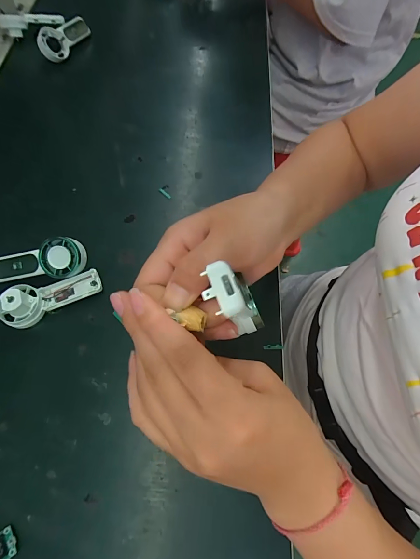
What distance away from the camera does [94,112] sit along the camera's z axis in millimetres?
407

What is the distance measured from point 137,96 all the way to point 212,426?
0.443m

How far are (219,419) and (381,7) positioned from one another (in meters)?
0.623

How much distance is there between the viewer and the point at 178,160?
0.383 m

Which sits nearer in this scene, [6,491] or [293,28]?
[6,491]

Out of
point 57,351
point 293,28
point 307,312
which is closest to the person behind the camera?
point 57,351

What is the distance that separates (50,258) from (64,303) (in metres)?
0.045

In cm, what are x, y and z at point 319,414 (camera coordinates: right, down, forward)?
(12.2, 15.2, 34.4)

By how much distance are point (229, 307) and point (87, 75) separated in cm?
47.0

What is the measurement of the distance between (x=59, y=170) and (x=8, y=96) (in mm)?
170

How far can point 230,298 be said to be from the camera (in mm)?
127

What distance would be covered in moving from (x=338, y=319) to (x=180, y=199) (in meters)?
0.218

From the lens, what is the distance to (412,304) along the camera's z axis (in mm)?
179

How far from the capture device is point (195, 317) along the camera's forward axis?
158 mm

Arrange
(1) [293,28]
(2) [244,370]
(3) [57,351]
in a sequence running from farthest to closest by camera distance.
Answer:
(1) [293,28]
(3) [57,351]
(2) [244,370]

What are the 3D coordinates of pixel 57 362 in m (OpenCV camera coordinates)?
(-0.140, 0.076, 0.283)

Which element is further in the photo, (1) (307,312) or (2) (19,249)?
(1) (307,312)

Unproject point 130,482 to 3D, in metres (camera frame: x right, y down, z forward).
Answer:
(-0.063, 0.162, 0.245)

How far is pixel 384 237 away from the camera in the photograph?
0.696 ft

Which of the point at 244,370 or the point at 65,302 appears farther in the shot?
the point at 65,302

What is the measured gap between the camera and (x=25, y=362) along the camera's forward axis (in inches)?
11.13

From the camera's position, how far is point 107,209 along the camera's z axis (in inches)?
13.69

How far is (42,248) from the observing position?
29.1 centimetres
